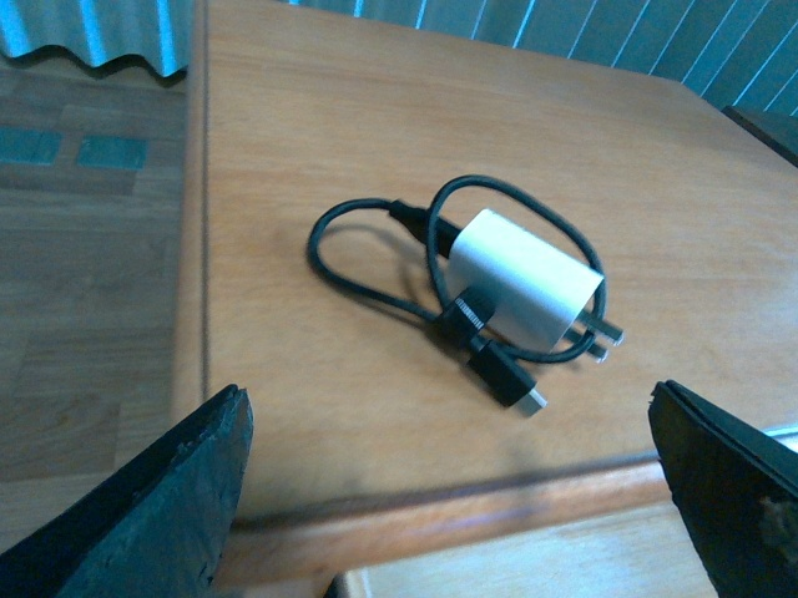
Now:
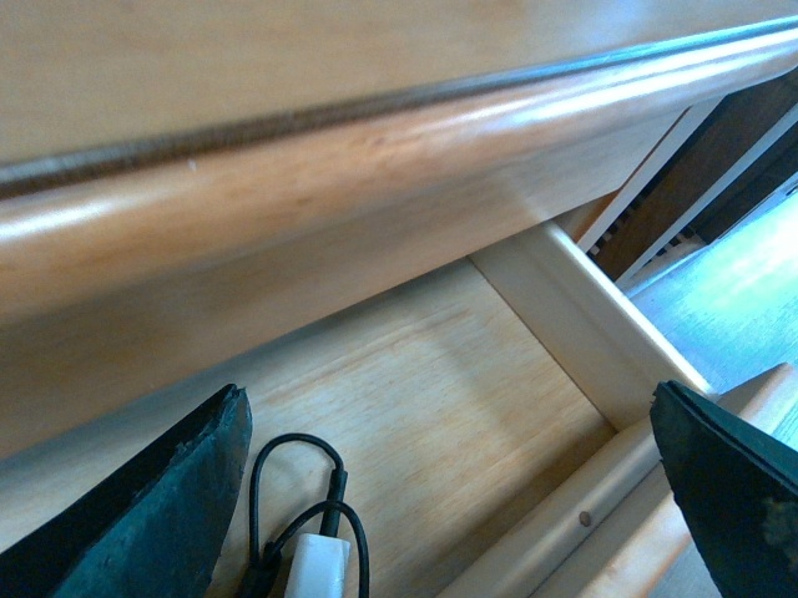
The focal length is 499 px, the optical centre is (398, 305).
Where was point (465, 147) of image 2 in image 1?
out of view
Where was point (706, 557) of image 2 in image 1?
on the gripper
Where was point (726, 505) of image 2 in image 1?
on the gripper
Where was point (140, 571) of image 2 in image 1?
on the gripper
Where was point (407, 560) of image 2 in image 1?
out of view
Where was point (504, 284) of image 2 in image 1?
hidden
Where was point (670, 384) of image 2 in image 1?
on the gripper
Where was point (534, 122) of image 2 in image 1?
out of view
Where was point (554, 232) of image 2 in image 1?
out of view
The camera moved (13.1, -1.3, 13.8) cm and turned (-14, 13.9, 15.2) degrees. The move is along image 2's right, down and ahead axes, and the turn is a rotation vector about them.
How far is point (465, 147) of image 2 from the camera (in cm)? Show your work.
Match in image 1: out of view, so can't triangulate
Depth ≈ 10.7 cm
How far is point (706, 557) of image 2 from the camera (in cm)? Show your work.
Match in image 1: it moves with the camera, so can't triangulate
Depth ≈ 8.7 cm
